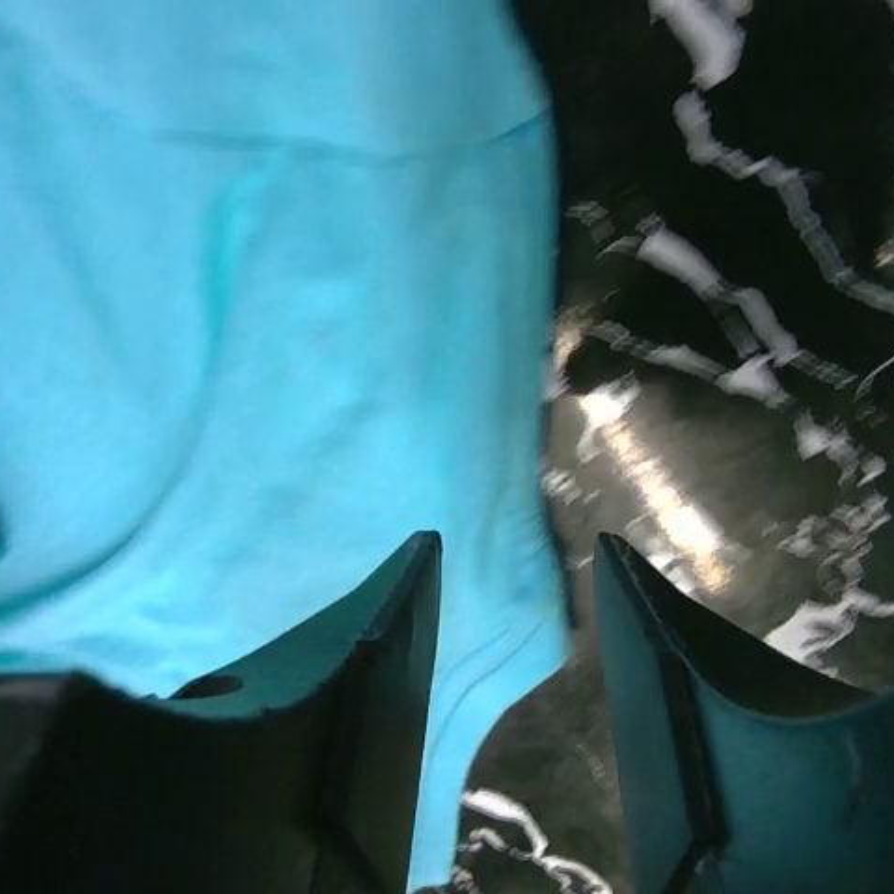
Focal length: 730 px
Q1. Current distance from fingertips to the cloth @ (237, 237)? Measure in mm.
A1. 107

